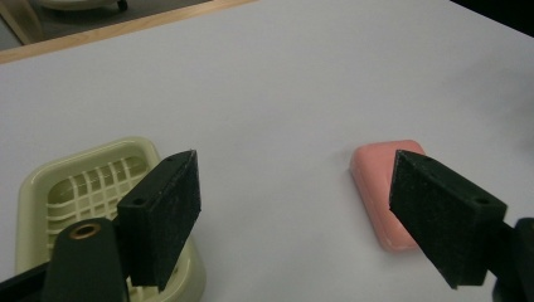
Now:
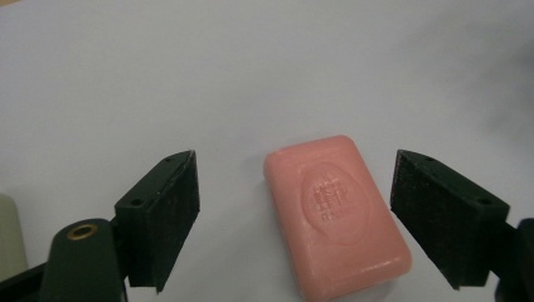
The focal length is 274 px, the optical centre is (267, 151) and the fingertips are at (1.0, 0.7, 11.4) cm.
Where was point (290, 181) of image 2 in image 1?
[378, 165]
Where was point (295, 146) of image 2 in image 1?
[378, 143]
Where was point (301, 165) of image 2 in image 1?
[384, 156]
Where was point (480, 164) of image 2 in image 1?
[514, 174]
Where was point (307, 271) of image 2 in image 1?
[393, 224]
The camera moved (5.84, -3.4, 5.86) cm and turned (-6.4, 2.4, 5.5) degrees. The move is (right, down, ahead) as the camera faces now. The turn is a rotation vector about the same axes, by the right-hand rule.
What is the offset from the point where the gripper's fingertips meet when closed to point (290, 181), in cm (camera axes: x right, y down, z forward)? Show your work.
In image 1: (378, 165)
Lens distortion: small
Without the rotation = (378, 165) rotated by (6.4, -2.4, -5.5) degrees = (364, 124)
Disparity in x = 364 − 290 = 74 px
Pixels from centre = 364 − 267 = 97 px
Depth = (focal length × move right − pixels from centre × move ahead) / disparity = (274 × 5.84 − 97 × 5.86) / 74 = (1600.16 − 568.42) / 74 = 1031.74 / 74 = 13.9 cm
Right of the camera = (x − centre x) × depth / focal length = (290 − 267) × 13.9 / 274 = 1.2 cm
Down from the camera = (y − centre y) × depth / focal length = (181 − 151) × 13.9 / 274 = 1.5 cm
From the fingertips = (right, down, depth) − fingertips = (1.2, 1.5, 13.9) − (1.0, 0.7, 11.4) = (0.2, 0.8, 2.5) cm
Between the fingers? no
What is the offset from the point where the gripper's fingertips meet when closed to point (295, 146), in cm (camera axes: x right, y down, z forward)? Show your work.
In image 1: (378, 143)
Lens distortion: small
Without the rotation = (378, 143) rotated by (6.4, -2.4, -5.5) degrees = (363, 102)
Disparity in x = 363 − 295 = 68 px
Pixels from centre = 363 − 267 = 96 px
Depth = (focal length × move right − pixels from centre × move ahead) / disparity = (274 × 5.84 − 96 × 5.86) / 68 = (1600.16 − 562.56) / 68 = 1037.6 / 68 = 15.3 cm
Right of the camera = (x − centre x) × depth / focal length = (295 − 267) × 15.3 / 274 = 1.6 cm
Down from the camera = (y − centre y) × depth / focal length = (146 − 151) × 15.3 / 274 = -0.3 cm
From the fingertips = (right, down, depth) − fingertips = (1.6, -0.3, 15.3) − (1.0, 0.7, 11.4) = (0.6, -1.0, 3.9) cm
Between the fingers? no
